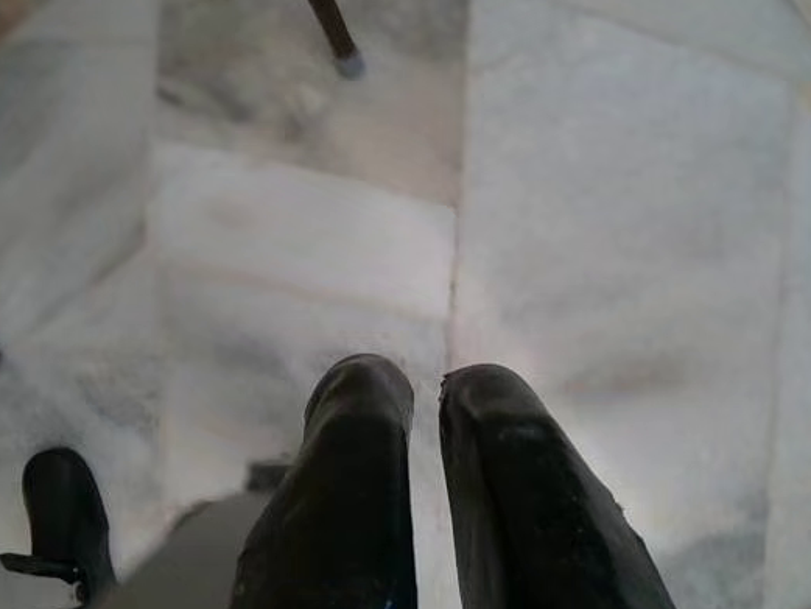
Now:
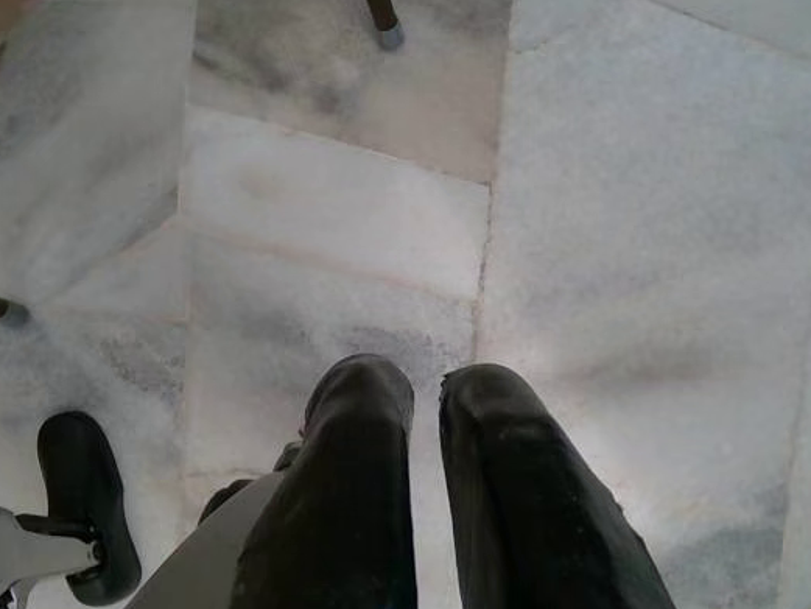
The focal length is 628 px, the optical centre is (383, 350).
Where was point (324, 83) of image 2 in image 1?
[288, 112]
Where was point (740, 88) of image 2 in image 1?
[696, 99]
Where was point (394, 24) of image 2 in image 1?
[353, 52]
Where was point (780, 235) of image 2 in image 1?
[744, 242]
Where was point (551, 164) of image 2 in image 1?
[516, 182]
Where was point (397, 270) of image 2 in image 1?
[368, 293]
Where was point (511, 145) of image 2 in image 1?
[475, 165]
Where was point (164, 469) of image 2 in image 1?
[143, 504]
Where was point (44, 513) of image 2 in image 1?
[27, 552]
